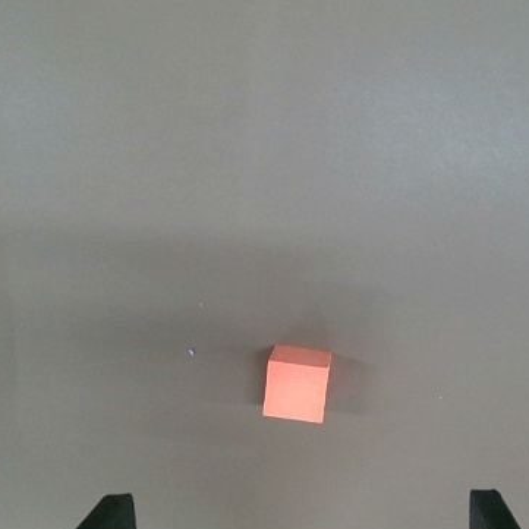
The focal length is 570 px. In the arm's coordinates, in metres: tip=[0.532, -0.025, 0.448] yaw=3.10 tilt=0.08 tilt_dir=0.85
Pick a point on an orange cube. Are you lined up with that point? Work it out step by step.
Orange cube: pixel (296, 380)
Where the gripper would land: (348, 274)
Offset right in the picture ~ -0.051 m
Offset up in the picture ~ -0.099 m
Picture right, in the arm's axes = (cos(yaw), sin(yaw)) = (cos(3.10), sin(3.10)) = (-0.999, 0.042)
Picture up, in the arm's axes = (-sin(yaw), cos(yaw)) = (-0.042, -0.999)
Move = offset right * picture right + offset up * picture up = -0.051 * (-0.999, 0.042) + (-0.099) * (-0.042, -0.999) = (0.055, 0.097) m
Target = tip + move = (0.532, -0.025) + (0.055, 0.097) = (0.587, 0.072) m
Length of the move = sqrt(0.055**2 + 0.097**2) = 0.112 m
Lined up (within 0.02 m)? 0.112 >= 0.02, so no
